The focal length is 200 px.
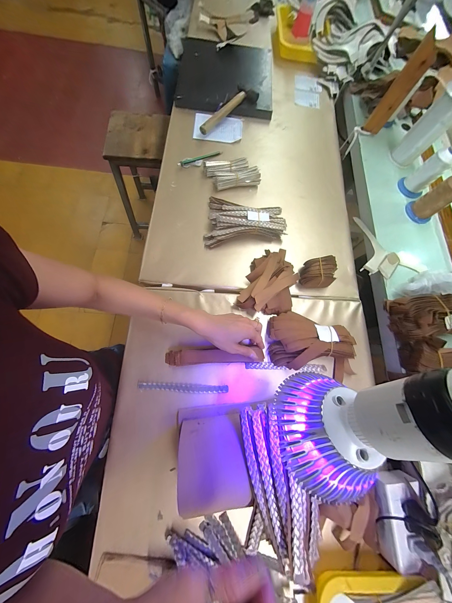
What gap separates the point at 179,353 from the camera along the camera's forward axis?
382mm

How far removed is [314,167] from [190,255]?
0.428m

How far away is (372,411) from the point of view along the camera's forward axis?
0.369 feet

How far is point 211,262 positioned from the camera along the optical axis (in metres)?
0.479

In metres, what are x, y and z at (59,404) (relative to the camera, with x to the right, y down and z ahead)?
(-0.169, 0.105, 0.201)

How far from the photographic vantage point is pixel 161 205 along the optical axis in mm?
507

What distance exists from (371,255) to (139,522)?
702 mm

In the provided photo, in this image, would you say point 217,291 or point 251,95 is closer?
point 217,291

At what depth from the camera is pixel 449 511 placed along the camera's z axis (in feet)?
1.078

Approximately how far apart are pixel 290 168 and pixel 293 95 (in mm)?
296

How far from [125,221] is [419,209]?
1.395 m

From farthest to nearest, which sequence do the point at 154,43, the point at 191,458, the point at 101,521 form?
the point at 154,43 > the point at 101,521 > the point at 191,458

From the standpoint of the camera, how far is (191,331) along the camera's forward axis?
0.419 meters

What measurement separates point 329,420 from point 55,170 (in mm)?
1839

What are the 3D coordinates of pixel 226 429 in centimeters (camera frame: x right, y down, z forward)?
(0.1, 20.4, 31.7)

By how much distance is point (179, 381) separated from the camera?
0.397 m

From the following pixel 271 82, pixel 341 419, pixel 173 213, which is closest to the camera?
pixel 341 419

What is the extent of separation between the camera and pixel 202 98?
55.3 cm

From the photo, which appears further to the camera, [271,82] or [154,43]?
[154,43]

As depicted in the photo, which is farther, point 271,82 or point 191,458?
point 271,82

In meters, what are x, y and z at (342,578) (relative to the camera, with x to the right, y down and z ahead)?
(0.182, 0.431, 0.308)

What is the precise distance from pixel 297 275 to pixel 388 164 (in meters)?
0.479

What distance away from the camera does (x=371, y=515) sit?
1.119 feet
